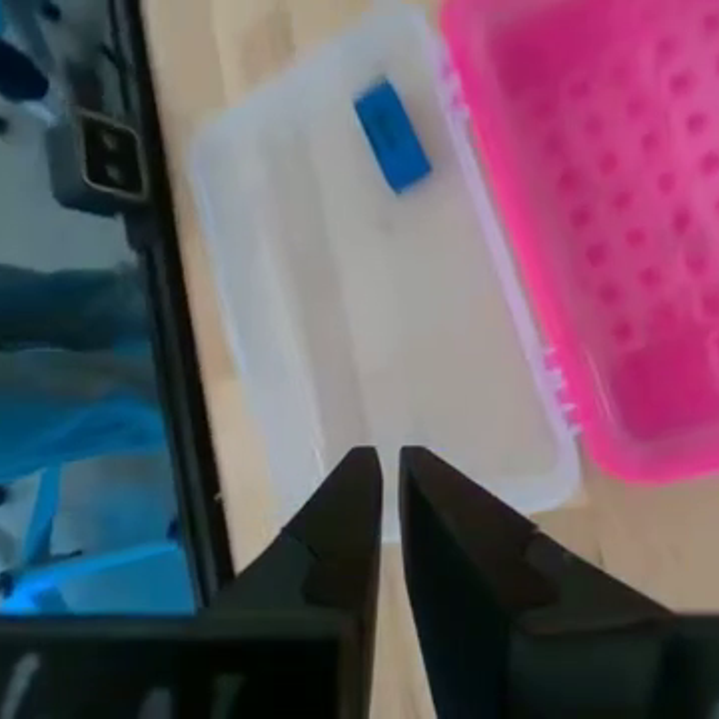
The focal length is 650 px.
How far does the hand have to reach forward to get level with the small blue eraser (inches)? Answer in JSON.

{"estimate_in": 9.0}

